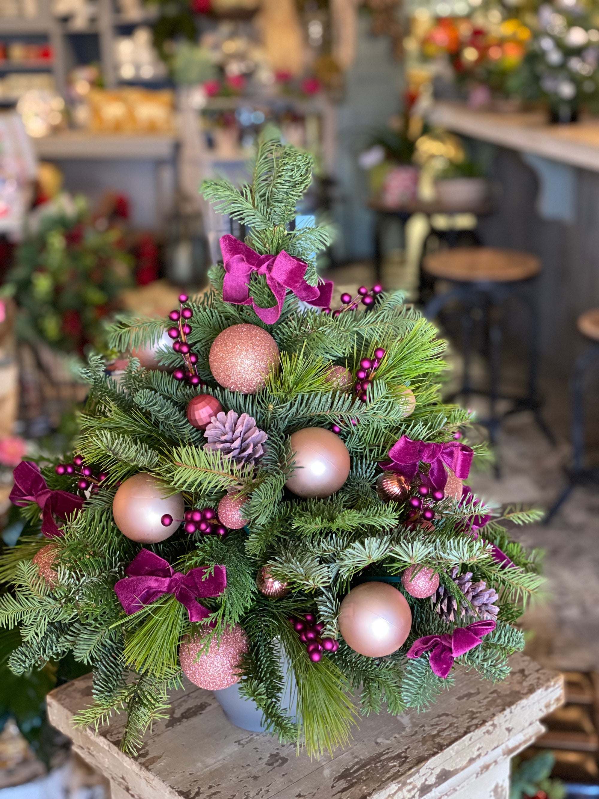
How far does the camera sit from the pink matte bauble near <375, 619>? Measure in inches.

Estimated at 40.4 inches.

Tell me the distance from the camera to the frosted pine cone near <470, 593>. Measure in inches.

I'd estimate 42.9 inches.

How far does the pink glitter bauble near <243, 358> lie from the point of view of this shot? Measure in inches.

Close to 42.1 inches.

How far is the magenta velvet bow near <275, 278> from me, looking through this camera? Measure in inches.

Estimated at 42.2 inches.

Is the surface at <412, 490> out past 63 inches from the camera? Write 1 for yes and 0 for no.

0

